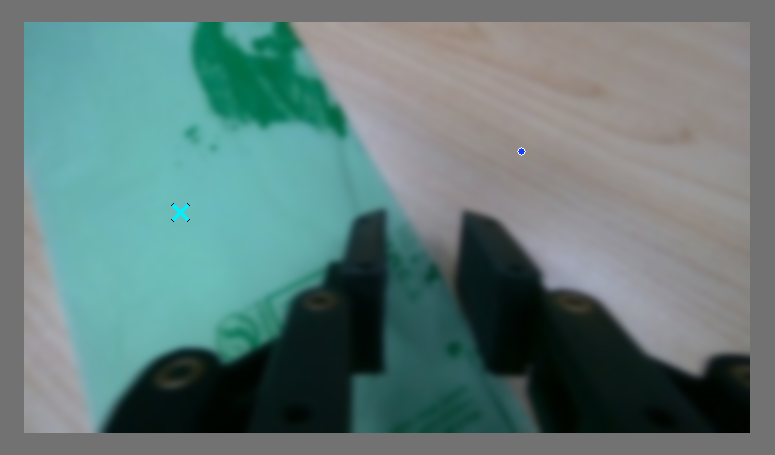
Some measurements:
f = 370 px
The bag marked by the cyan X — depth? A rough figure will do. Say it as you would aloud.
ten centimetres

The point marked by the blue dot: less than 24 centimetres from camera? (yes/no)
yes

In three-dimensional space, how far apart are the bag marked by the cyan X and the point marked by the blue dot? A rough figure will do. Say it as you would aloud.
eleven centimetres

